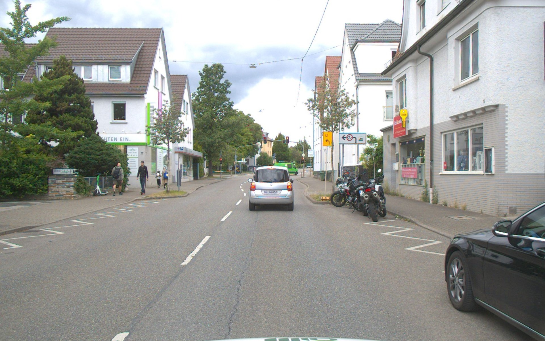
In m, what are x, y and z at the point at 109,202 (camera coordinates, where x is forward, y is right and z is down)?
(21.01, -7.70, 1.52)

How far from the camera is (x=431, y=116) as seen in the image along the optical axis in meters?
18.8

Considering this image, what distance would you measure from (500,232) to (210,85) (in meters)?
72.2

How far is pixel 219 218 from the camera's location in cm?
1439

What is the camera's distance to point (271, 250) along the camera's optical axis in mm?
8597

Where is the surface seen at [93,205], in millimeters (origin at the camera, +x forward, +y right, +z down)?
(19387, -7759, 1534)

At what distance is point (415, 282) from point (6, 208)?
15.8 metres

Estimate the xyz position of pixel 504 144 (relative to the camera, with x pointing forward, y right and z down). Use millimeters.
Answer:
(13089, 6494, -637)

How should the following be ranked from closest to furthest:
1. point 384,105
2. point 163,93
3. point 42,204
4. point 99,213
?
point 99,213, point 42,204, point 384,105, point 163,93

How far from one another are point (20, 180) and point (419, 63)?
18.8m

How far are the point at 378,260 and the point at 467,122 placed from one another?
9277 millimetres

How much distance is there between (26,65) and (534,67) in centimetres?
2044

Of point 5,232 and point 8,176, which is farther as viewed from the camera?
point 8,176

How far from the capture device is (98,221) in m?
14.1

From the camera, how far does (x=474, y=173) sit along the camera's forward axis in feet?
49.2

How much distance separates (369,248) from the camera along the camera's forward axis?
904 cm

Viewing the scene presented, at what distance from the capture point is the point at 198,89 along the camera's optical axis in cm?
7556

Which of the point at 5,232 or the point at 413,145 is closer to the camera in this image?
the point at 5,232

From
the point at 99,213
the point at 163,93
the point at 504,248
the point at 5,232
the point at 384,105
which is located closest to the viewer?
the point at 504,248

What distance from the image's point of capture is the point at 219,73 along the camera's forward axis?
252 feet

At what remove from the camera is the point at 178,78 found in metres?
51.7

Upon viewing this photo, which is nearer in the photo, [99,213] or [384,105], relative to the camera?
[99,213]

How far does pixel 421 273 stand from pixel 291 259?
2132 mm
